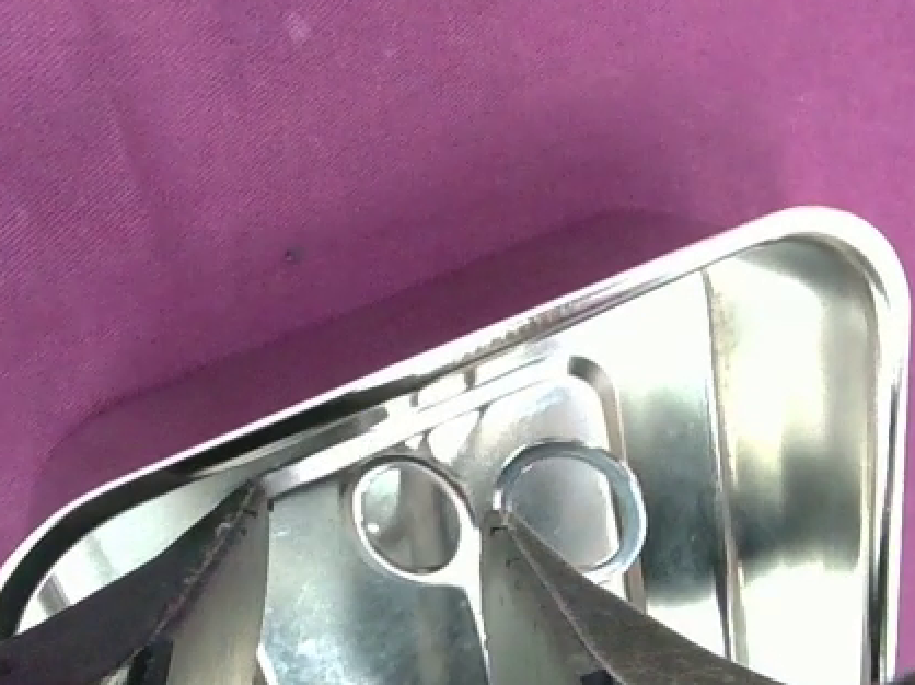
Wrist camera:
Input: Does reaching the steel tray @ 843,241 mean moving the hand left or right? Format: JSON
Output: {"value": "right"}
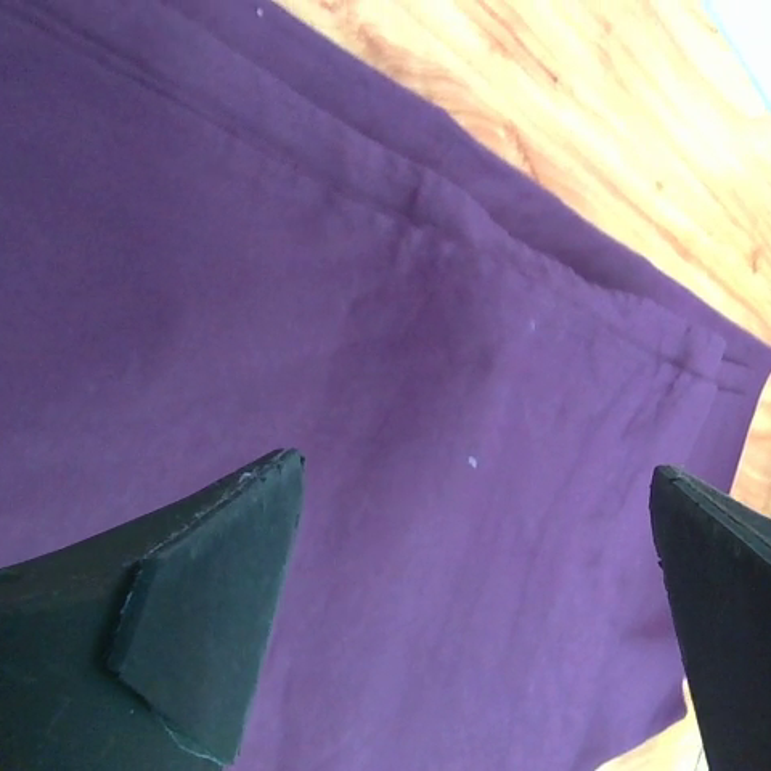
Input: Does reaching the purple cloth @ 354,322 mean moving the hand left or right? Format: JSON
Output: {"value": "left"}
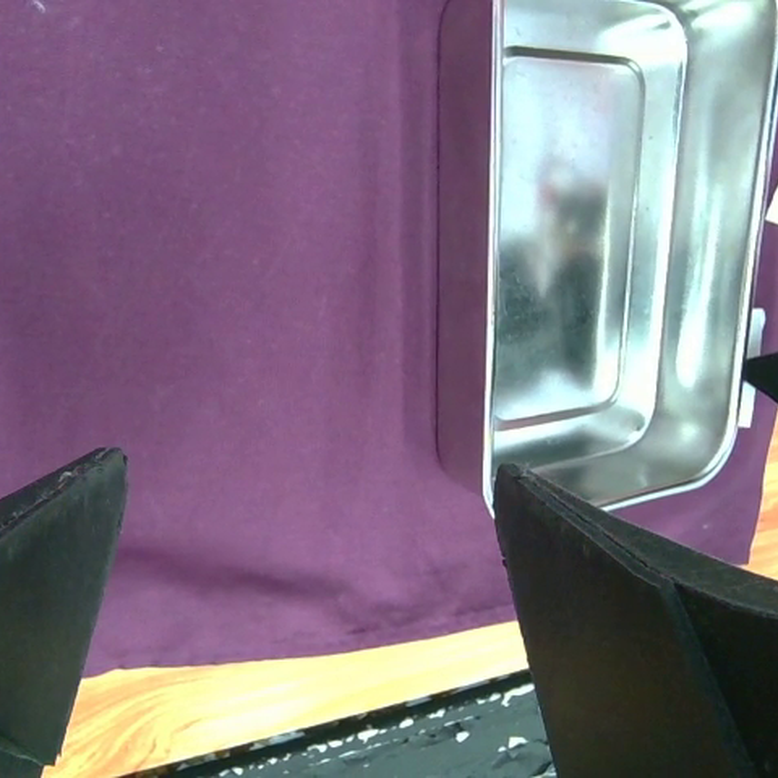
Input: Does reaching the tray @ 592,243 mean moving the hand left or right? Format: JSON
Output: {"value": "right"}
